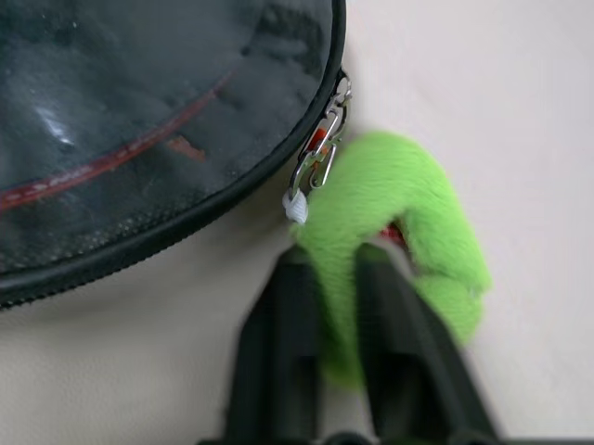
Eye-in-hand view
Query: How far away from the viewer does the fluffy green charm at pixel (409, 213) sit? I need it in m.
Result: 0.104 meters
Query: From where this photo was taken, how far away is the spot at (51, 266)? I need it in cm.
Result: 7.2 centimeters
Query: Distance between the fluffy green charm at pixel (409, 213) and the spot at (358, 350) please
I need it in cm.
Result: 4.6 centimeters
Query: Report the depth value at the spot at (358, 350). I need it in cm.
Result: 7.4 centimeters
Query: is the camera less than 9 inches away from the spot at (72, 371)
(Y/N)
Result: Y
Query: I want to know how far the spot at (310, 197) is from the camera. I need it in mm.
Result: 98 millimeters
